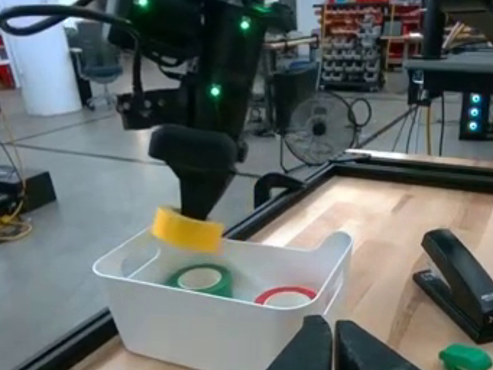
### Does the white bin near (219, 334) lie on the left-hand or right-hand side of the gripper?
left

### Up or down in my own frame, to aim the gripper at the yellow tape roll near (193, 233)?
down

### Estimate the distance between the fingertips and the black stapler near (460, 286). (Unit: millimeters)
344mm

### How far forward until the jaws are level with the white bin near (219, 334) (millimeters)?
213mm

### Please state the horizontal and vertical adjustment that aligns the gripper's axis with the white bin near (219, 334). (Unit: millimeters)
left 63mm; down 119mm

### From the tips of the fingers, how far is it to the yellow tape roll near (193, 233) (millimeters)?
332mm

